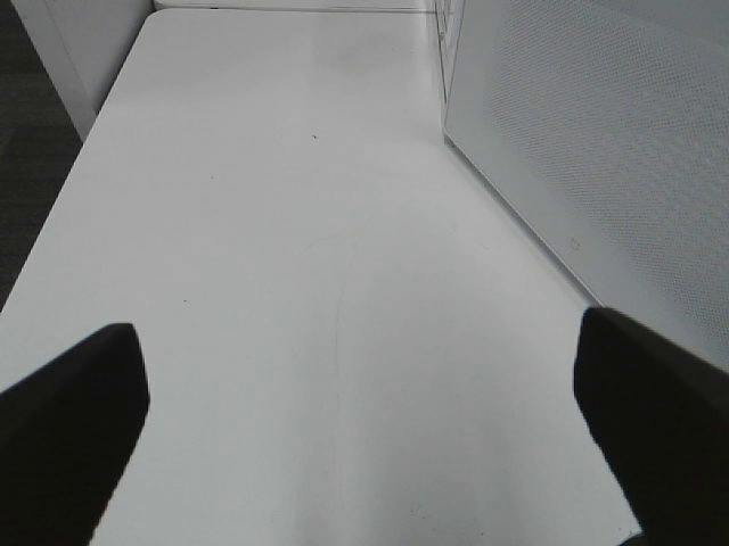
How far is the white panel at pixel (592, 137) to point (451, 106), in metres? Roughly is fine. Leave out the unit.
0.17
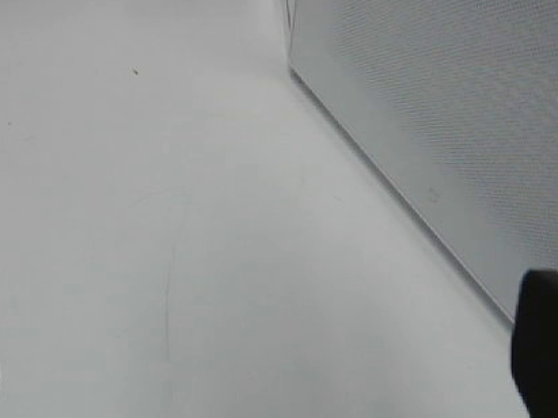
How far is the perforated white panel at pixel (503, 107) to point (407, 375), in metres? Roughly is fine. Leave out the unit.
0.16
